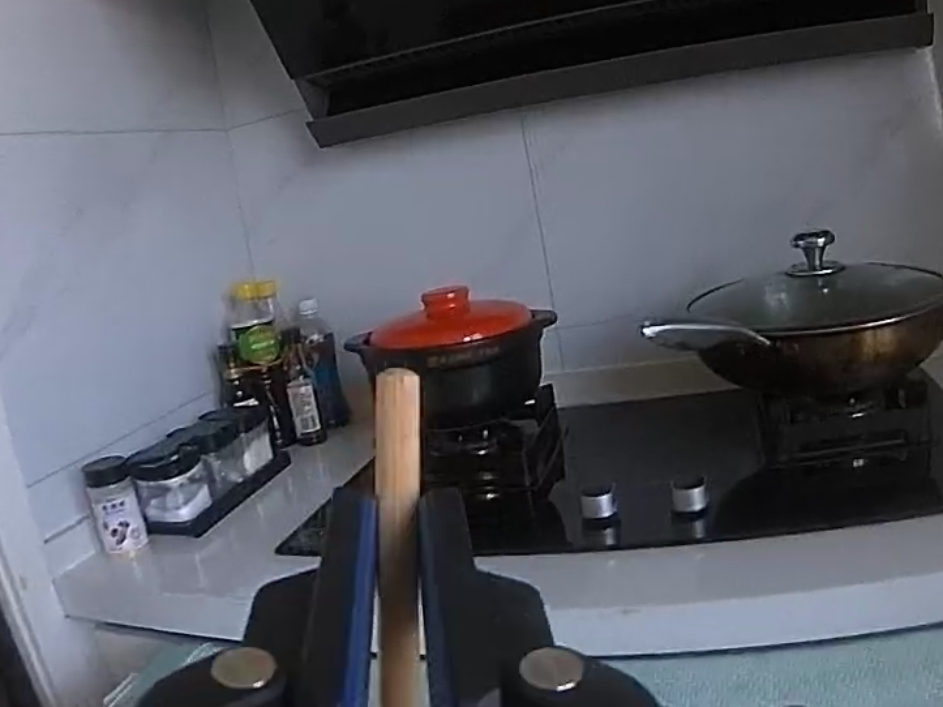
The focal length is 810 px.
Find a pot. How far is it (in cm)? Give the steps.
Location: (472, 358)
Endpoints: (364, 333), (540, 381)
Apparent span = √((540 − 364)² + (381 − 333)²) = 182 px
Actual span ≈ 21.3 cm
Depth = focal length × actual span ÷ apparent span = 810 × 21.3 ÷ 182 = 94.8 cm
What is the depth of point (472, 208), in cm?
119.0
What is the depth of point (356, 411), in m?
1.289
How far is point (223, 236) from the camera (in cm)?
126.1
